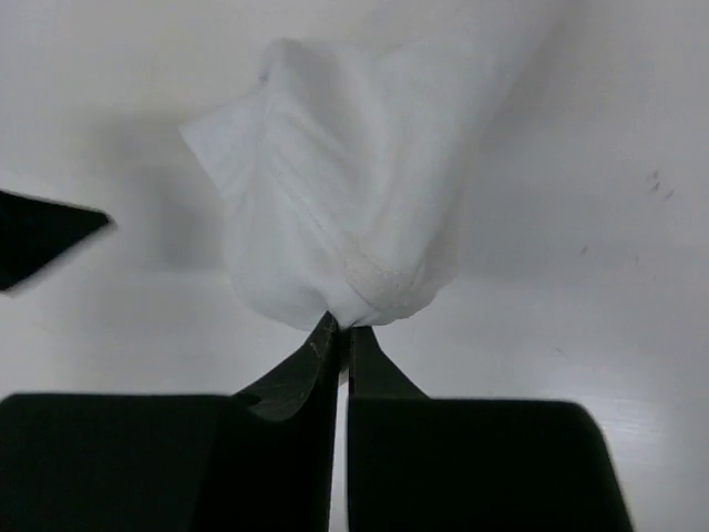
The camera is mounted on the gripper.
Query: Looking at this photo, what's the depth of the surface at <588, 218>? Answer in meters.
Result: 0.390 m
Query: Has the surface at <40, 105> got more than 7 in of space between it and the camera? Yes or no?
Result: yes
